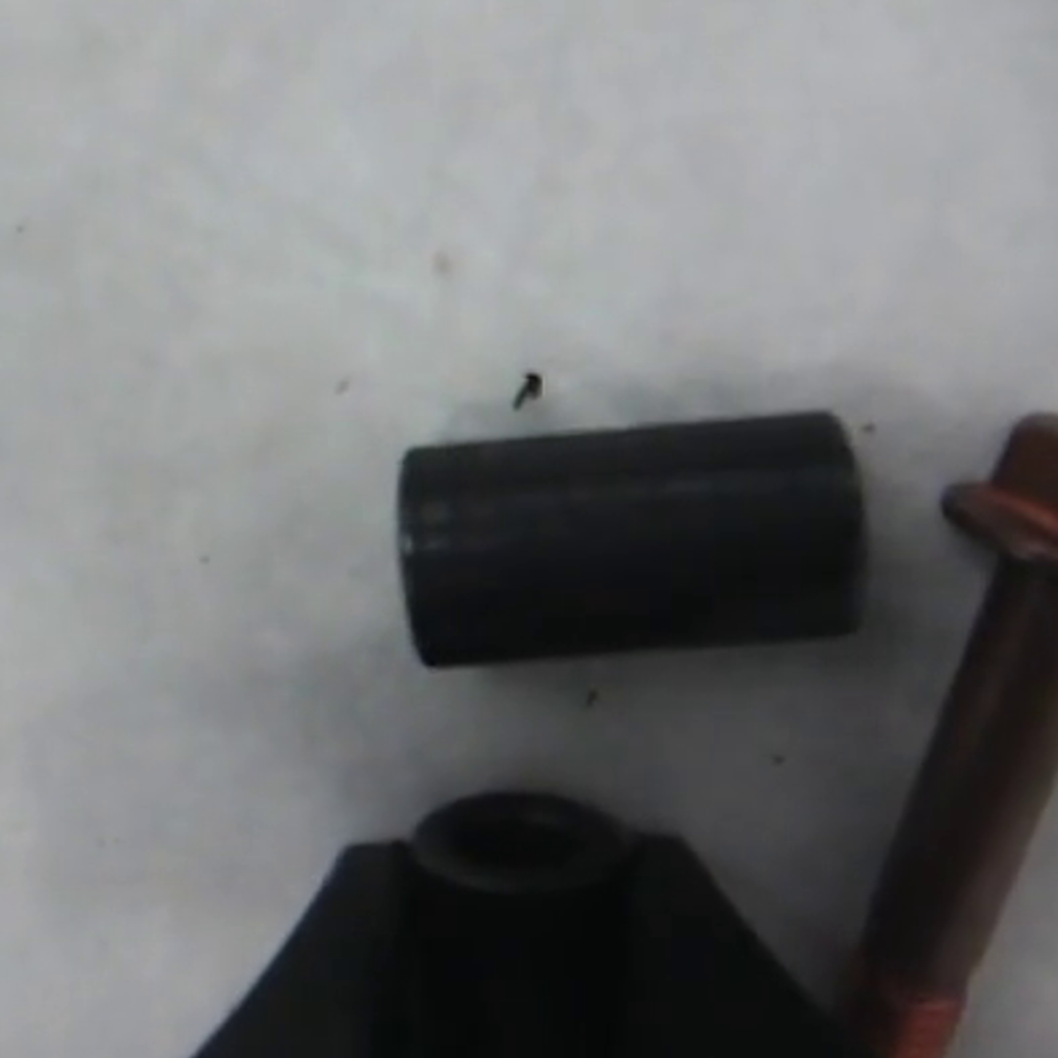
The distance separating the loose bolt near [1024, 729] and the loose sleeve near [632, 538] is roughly 4 cm.
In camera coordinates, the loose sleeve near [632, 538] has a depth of 10 cm.
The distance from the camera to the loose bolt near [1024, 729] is 10 cm.
